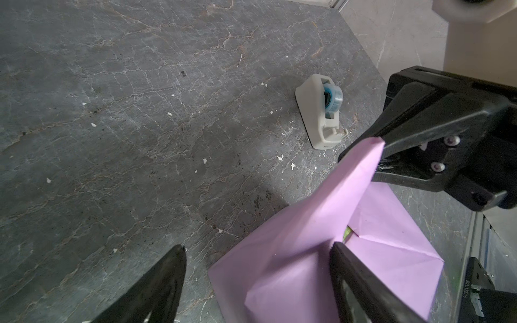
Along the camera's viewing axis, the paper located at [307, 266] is 8 cm out.
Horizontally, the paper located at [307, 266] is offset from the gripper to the right.
